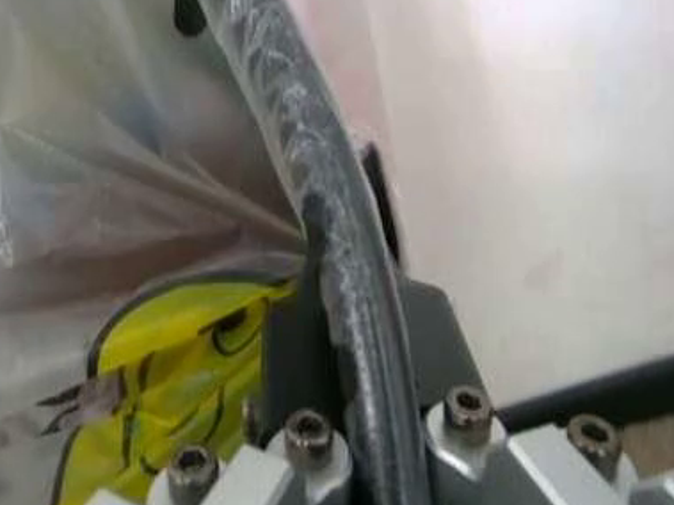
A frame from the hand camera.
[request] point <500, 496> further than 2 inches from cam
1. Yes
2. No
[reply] 1. Yes
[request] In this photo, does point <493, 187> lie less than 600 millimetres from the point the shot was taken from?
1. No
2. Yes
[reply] 2. Yes
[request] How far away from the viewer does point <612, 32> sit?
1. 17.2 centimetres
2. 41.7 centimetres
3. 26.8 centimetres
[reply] 2. 41.7 centimetres
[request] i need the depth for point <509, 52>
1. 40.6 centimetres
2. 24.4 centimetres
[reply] 1. 40.6 centimetres
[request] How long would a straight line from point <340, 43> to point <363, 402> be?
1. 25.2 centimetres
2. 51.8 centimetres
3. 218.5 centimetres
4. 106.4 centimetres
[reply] 1. 25.2 centimetres
